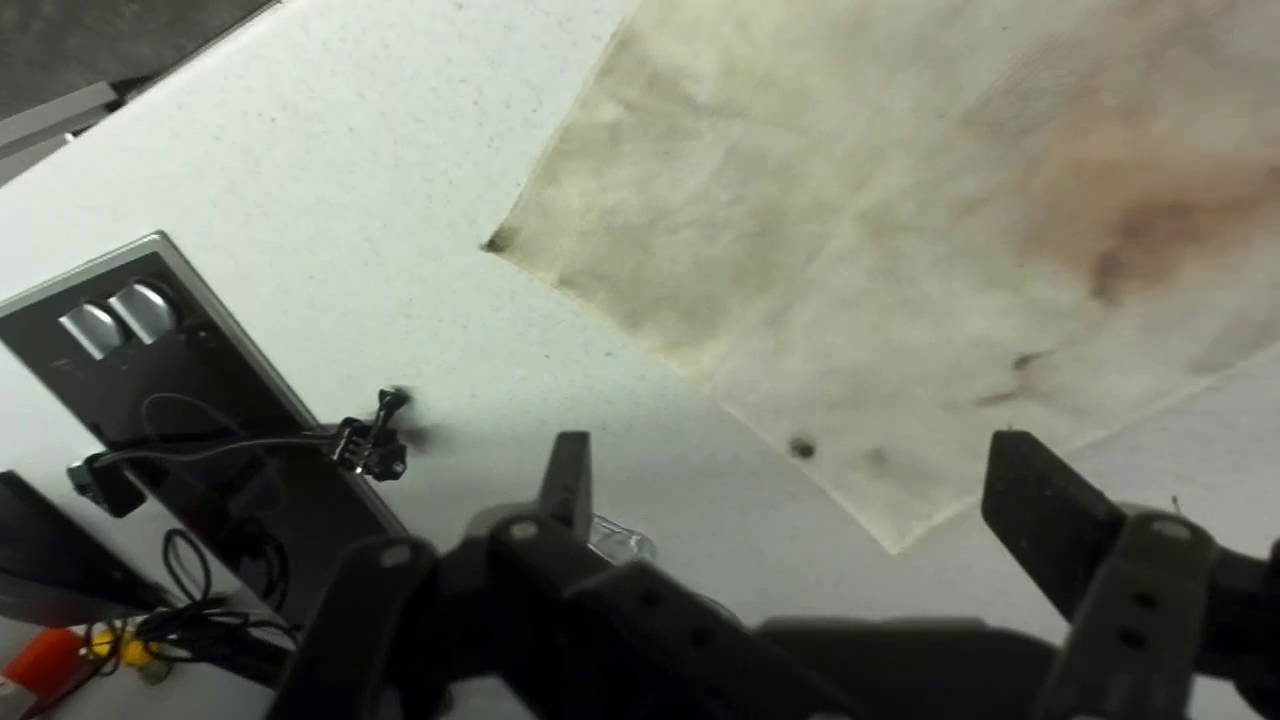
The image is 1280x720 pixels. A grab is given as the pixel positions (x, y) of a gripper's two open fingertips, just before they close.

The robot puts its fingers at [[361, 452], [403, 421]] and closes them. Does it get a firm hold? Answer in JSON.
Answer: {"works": true}

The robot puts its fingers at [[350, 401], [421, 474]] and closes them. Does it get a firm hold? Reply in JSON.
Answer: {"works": true}

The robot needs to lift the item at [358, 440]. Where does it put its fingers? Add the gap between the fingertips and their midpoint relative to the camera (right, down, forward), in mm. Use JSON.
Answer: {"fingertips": [[338, 402], [425, 470]], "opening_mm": 76, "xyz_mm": [-183, 53, 517]}

